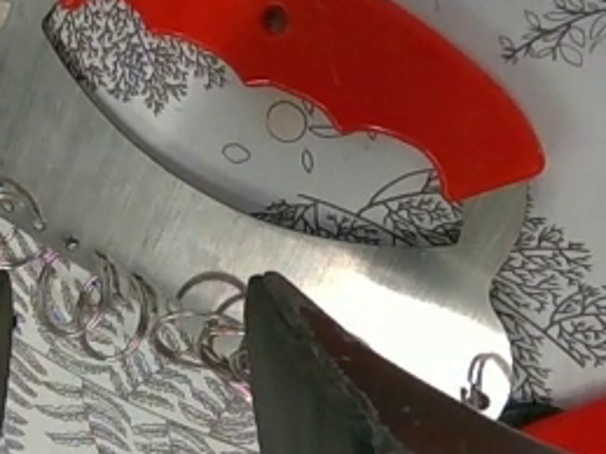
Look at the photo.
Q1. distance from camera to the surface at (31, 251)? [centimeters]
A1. 22.7 centimeters

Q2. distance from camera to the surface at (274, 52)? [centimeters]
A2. 19.2 centimeters

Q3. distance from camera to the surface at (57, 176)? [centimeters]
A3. 21.8 centimeters

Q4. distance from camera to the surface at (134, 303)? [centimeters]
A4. 22.3 centimeters

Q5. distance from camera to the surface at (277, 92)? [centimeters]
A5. 19.8 centimeters

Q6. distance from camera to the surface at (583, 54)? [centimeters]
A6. 18.0 centimeters

